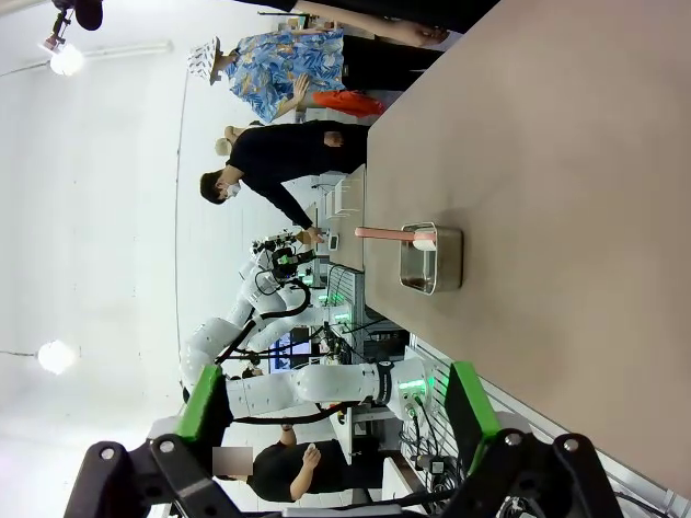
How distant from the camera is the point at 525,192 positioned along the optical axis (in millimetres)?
498

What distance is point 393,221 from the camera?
1049mm

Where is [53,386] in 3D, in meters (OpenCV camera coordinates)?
(-3.788, 1.619, 3.964)

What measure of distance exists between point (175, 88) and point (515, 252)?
4883 mm

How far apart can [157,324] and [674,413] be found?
16.014ft

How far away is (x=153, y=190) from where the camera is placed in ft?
13.991

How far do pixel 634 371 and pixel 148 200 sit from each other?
479.4 cm

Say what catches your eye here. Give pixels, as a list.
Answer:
- pan (430, 259)

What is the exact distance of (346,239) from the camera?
2.575 m

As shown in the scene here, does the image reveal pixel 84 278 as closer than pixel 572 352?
No

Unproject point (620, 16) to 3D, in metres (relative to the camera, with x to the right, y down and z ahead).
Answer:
(0.292, -0.260, 0.291)

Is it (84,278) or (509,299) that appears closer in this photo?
(509,299)

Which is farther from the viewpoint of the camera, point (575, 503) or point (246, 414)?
point (246, 414)

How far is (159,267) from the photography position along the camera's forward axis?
433.3 centimetres

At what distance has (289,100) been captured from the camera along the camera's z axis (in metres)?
2.028

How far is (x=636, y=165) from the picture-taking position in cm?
30.8

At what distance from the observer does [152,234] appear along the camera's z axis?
4.289 meters

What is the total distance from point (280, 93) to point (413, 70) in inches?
28.78
